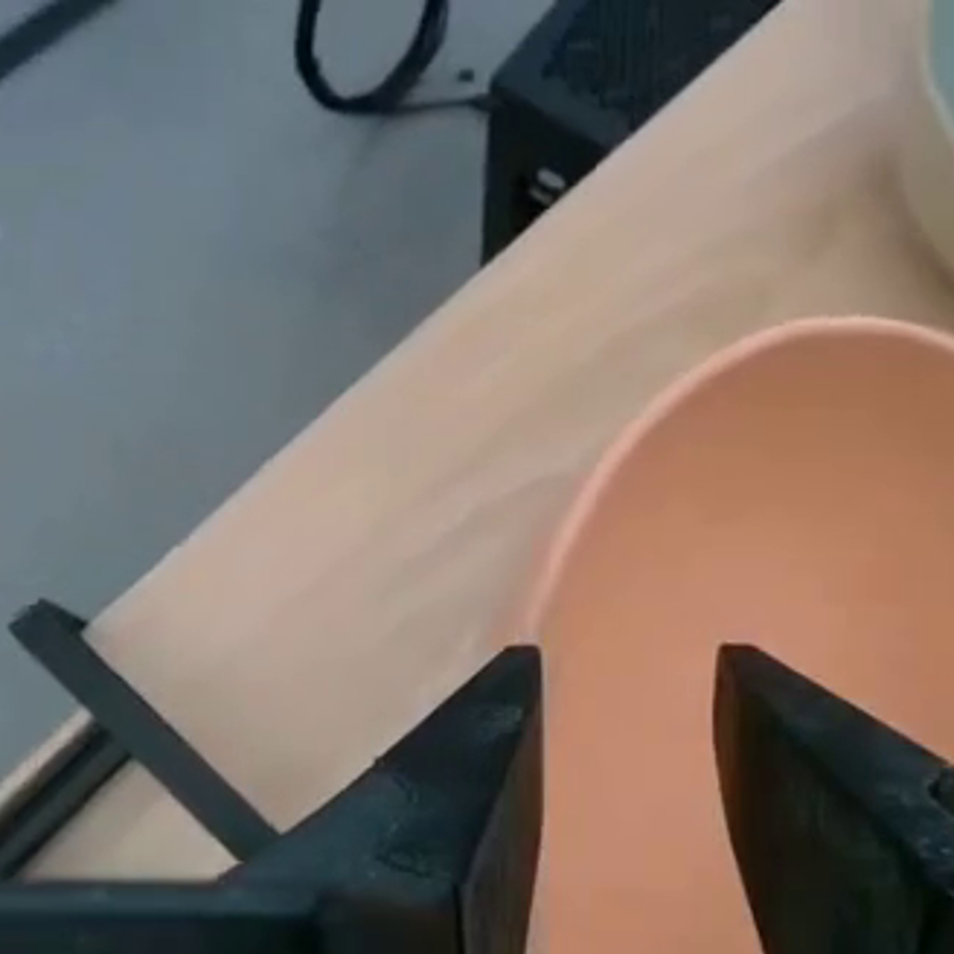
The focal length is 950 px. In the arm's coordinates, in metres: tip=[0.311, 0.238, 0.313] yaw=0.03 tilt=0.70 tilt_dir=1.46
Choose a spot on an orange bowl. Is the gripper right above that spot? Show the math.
Orange bowl: at (850, 510)
Spot straight below the gripper: (530, 798)
Offset right in the image ≈ 0.058 m
Offset up in the image ≈ 0.050 m
Image right, in the arm's axes = (cos(yaw), sin(yaw)) = (cos(0.03), sin(0.03)) = (1.000, 0.030)
Image up, in the arm's axes = (-sin(yaw), cos(yaw)) = (-0.030, 1.000)
Move = offset right * image right + offset up * image up = 0.058 * (1.000, 0.030) + 0.050 * (-0.030, 1.000) = (0.057, 0.052) m
New position = tip + move = (0.311, 0.238) + (0.057, 0.052) = (0.368, 0.290) m
Distance to move = sqrt(0.057^2 + 0.052^2) = 0.077 m
Lined up (within 0.02 m)? 0.077 >= 0.02, so no
